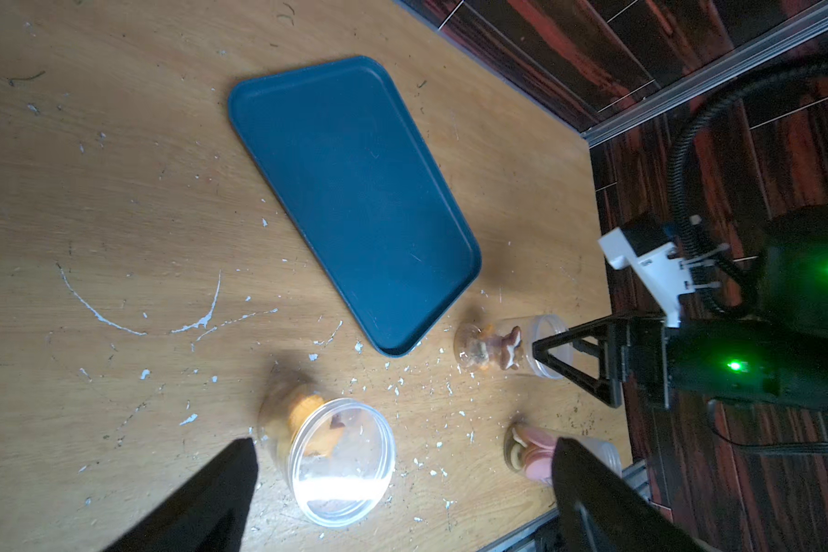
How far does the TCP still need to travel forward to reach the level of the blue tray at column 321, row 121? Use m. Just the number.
0.330
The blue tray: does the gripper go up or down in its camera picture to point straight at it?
up
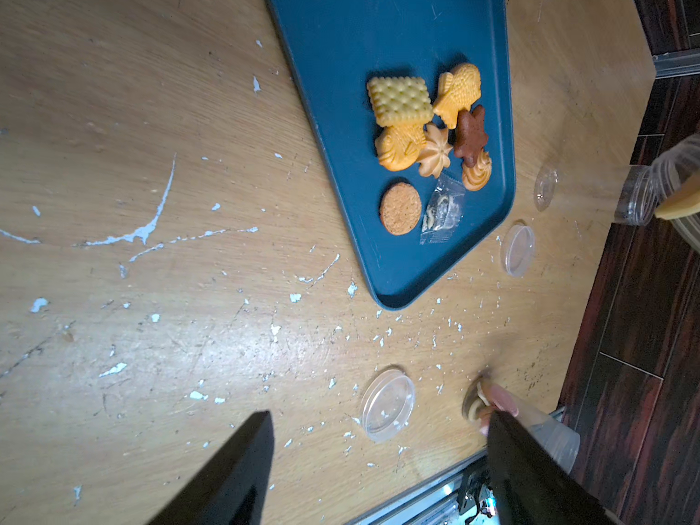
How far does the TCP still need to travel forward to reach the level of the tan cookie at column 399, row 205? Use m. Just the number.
0.187
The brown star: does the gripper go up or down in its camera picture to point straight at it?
up
